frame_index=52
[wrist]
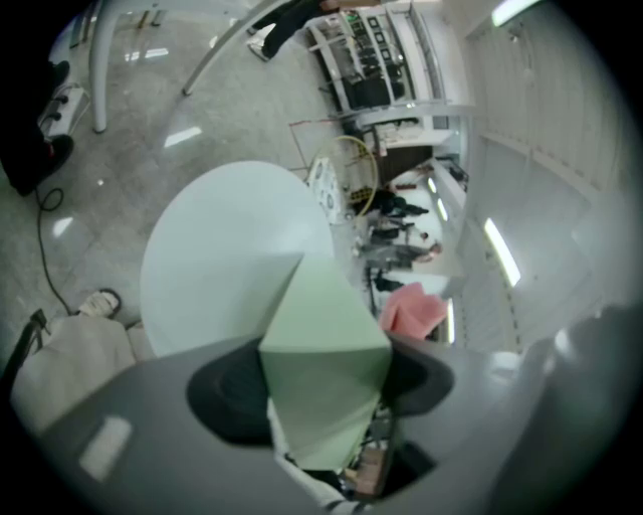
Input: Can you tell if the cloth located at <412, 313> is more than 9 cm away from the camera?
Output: yes
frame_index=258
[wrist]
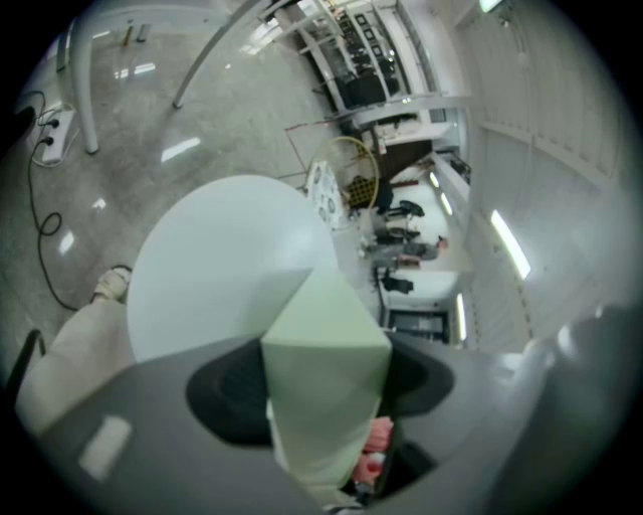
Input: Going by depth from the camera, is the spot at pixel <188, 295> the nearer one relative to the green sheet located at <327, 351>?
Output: no
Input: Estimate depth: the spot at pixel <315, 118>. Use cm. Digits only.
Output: 177
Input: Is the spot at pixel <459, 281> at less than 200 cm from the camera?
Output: no
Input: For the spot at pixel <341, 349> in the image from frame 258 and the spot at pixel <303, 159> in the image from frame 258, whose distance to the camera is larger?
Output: spot at pixel <303, 159> in the image from frame 258
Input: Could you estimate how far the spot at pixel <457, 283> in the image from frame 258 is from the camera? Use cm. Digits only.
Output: 357
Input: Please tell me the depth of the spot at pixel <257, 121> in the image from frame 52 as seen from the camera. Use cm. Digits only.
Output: 92
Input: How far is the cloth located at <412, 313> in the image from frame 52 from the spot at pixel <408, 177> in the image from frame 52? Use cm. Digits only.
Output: 676
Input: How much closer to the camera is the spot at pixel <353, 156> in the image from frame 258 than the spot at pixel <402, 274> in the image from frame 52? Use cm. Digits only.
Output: 100
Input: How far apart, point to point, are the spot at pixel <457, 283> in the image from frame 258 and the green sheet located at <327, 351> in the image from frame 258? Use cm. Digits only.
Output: 530
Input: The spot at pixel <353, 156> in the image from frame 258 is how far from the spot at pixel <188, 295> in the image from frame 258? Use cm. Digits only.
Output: 390
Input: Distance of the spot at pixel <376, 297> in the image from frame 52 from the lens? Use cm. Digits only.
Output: 499
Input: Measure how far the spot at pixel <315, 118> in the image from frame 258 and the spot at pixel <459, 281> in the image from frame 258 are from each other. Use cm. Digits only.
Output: 519
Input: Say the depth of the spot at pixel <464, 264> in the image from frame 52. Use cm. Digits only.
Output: 350
